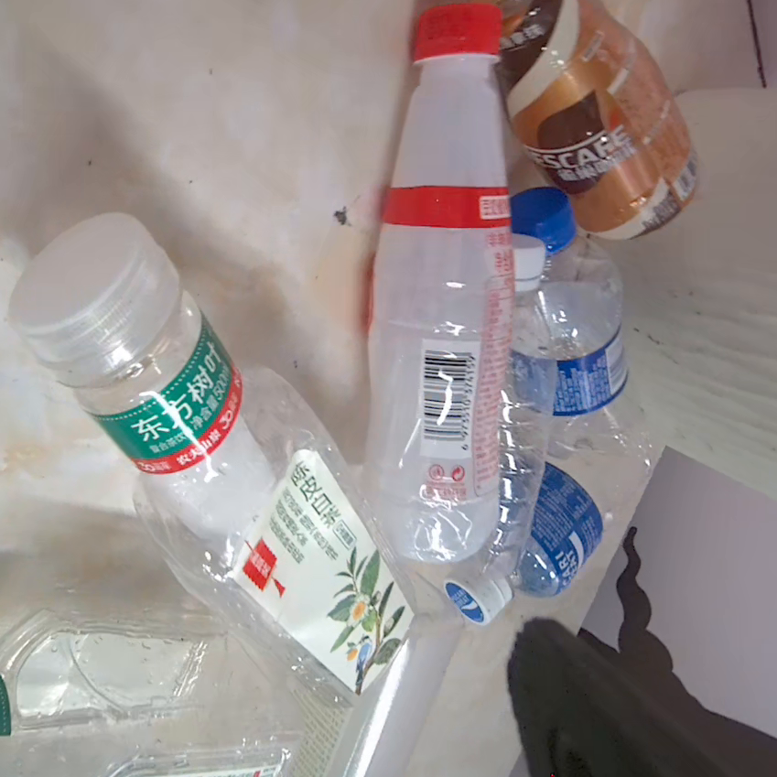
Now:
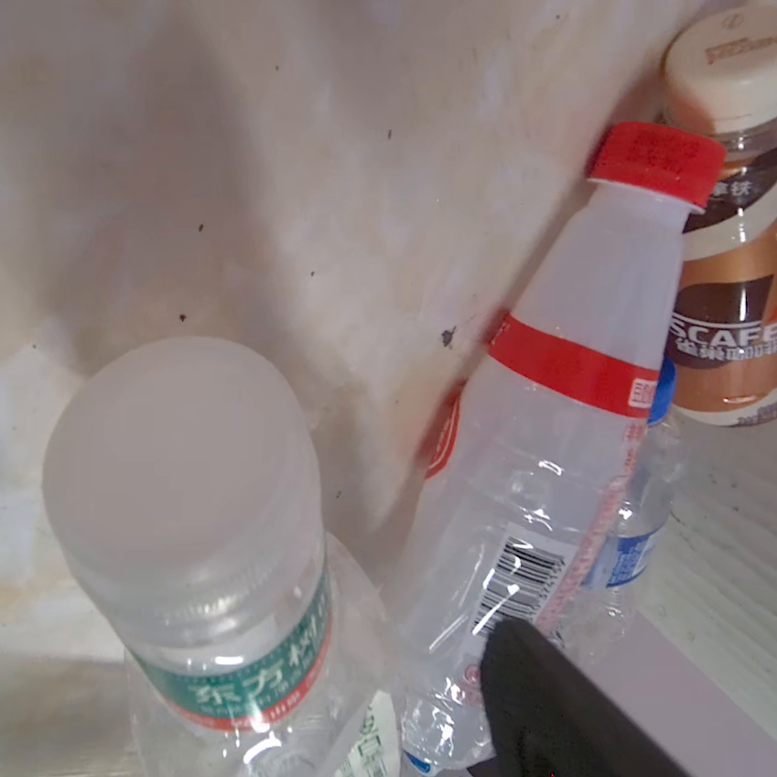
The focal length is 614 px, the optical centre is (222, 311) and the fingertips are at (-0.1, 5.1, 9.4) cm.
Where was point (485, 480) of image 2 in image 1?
[401, 315]
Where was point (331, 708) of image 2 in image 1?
[260, 453]
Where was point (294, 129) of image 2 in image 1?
[133, 83]
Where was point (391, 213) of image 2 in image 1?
[238, 126]
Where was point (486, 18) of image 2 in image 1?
out of view
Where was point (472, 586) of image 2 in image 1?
[413, 400]
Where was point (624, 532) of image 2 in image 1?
[580, 350]
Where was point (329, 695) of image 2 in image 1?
[252, 440]
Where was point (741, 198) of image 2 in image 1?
[538, 38]
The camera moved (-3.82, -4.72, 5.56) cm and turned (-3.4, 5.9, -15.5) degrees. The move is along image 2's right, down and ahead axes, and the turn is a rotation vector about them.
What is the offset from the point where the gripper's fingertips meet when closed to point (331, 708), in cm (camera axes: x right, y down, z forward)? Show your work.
In image 1: (260, 453)
Lens distortion: small
Without the rotation = (260, 453) rotated by (3.4, -5.9, 15.5) degrees = (163, 412)
Shift in y = 412 - 708 = -296 px
Pixels from centre = 412 - 311 = 101 px
Depth = (focal length * move down - pixels from centre * move ahead) / shift = (614 * (-4.72) - 101 * 5.56) / (-296) = (-2898.08 - 561.56) / (-296) = -3459.64 / (-296) = 11.7 cm
Right of the camera ~ 2.1 cm
Down from the camera ~ 7.1 cm
From the fingertips = (right, down, depth) - fingertips = (2.1, 7.1, 11.7) - (-0.1, 5.1, 9.4) = (2.2, 2.0, 2.3) cm
Is that point where the fingertips would close? no
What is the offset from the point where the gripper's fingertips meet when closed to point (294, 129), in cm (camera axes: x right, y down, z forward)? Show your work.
In image 1: (133, 83)
Lens distortion: small
Without the rotation = (133, 83) rotated by (3.4, -5.9, 15.5) degrees = (137, 12)
Shift in x = 137 - 294 = -157 px
Pixels from centre = 137 - 222 = -85 px
Depth = (focal length * move right - pixels from centre * move ahead) / shift = (614 * (-3.82) - (-85) * 5.56) / (-157) = (-2345.48 - (-472.6)) / (-157) = -1872.88 / (-157) = 11.9 cm
Right of the camera ~ 1.4 cm
Down from the camera ~ -3.3 cm
From the fingertips = (right, down, depth) - fingertips = (1.4, -3.3, 11.9) - (-0.1, 5.1, 9.4) = (1.5, -8.4, 2.5) cm
Is that point where the fingertips would close? no
